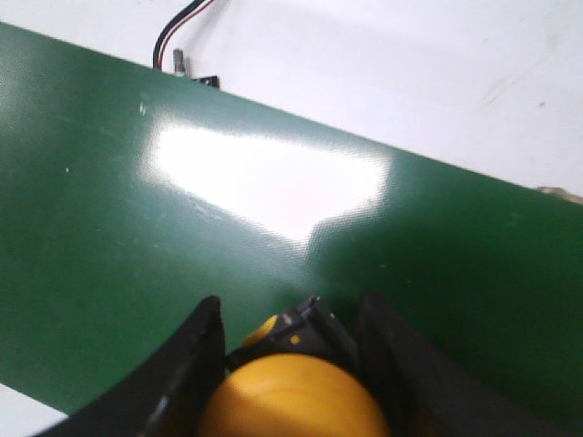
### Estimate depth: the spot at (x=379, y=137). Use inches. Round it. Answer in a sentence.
The spot at (x=379, y=137) has a depth from the camera of 10 inches.

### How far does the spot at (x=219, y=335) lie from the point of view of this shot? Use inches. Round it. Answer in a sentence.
The distance between the lens and the spot at (x=219, y=335) is 4 inches.

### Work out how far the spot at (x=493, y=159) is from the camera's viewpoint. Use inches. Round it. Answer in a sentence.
From the look of it, the spot at (x=493, y=159) is 9 inches from the camera.

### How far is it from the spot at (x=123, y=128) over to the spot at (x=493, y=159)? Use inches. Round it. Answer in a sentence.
The spot at (x=123, y=128) and the spot at (x=493, y=159) are 7 inches apart.

